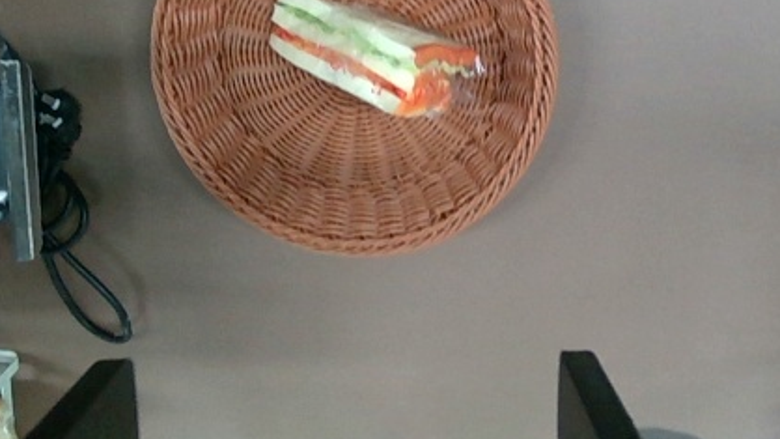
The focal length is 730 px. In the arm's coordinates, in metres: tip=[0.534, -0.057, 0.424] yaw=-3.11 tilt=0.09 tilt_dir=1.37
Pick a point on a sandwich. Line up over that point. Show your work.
Sandwich: pixel (392, 64)
Spot straight below the gripper: (438, 72)
Offset right in the image ≈ -0.027 m
Offset up in the image ≈ 0.012 m
Image right, in the arm's axes = (cos(yaw), sin(yaw)) = (cos(-3.11), sin(-3.11)) = (-1.000, -0.032)
Image up, in the arm's axes = (-sin(yaw), cos(yaw)) = (0.032, -1.000)
Move = offset right × image right + offset up × image up = -0.027 × (-1.000, -0.032) + 0.012 × (0.032, -1.000) = (0.027, -0.011) m
Target = tip + move = (0.534, -0.057) + (0.027, -0.011) = (0.561, -0.068) m
Distance to move = √(0.027² + (-0.011)²) = 0.029 m
Lined up before the move (within 0.02 m)? 0.029 ≥ 0.02, so no
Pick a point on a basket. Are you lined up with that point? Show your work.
Basket: pixel (338, 176)
Spot straight below the gripper: (438, 72)
Offset right in the image ≈ -0.083 m
Offset up in the image ≈ -0.099 m
Image right, in the arm's axes = (cos(yaw), sin(yaw)) = (cos(-3.11), sin(-3.11)) = (-1.000, -0.032)
Image up, in the arm's axes = (-sin(yaw), cos(yaw)) = (0.032, -1.000)
Move = offset right × image right + offset up × image up = -0.083 × (-1.000, -0.032) + (-0.099) × (0.032, -1.000) = (0.080, 0.102) m
Target = tip + move = (0.534, -0.057) + (0.080, 0.102) = (0.614, 0.045) m
Distance to move = √(0.080² + 0.102²) = 0.130 m
Lined up (within 0.02 m)? 0.130 ≥ 0.02, so no
